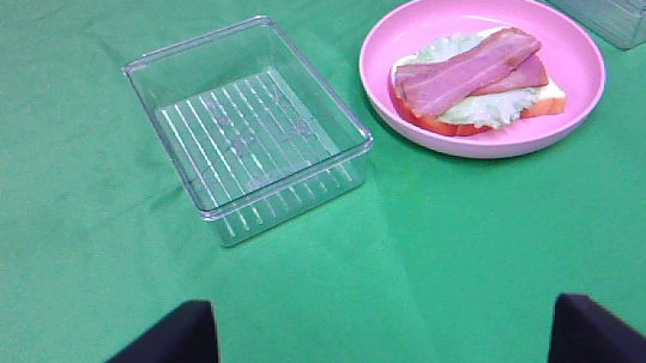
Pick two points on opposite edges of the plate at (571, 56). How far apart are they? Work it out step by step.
True span ≈ 21.0 cm
Opposite edges: (360, 74), (604, 74)
Span in the image = 604 - 360 = 244 px
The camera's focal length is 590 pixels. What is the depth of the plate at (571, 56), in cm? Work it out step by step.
Distance from the camera = focal length · true span / span in the image = 590 · 21.0 / 244 = 50.8 cm
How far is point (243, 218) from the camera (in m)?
0.431
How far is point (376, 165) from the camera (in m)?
0.482
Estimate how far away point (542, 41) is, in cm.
56.3
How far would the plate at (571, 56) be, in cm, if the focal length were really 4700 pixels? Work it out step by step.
Distance from the camera = focal length · true span / span in the image = 4700 · 21.0 / 244 = 404.5 cm
